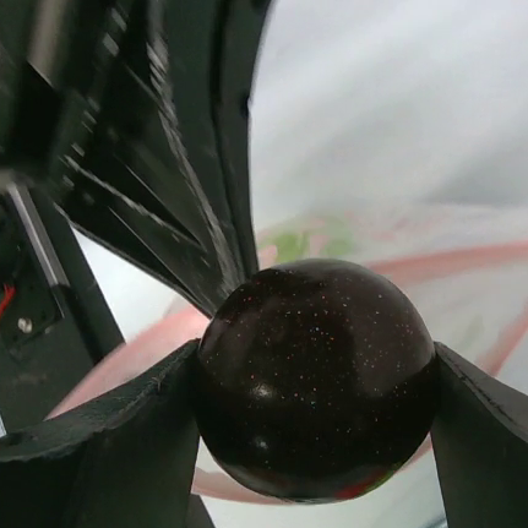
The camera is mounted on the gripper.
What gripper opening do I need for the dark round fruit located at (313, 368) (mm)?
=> The dark round fruit located at (313, 368): about 62 millimetres.
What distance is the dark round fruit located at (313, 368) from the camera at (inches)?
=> It's roughly 4.5 inches from the lens.
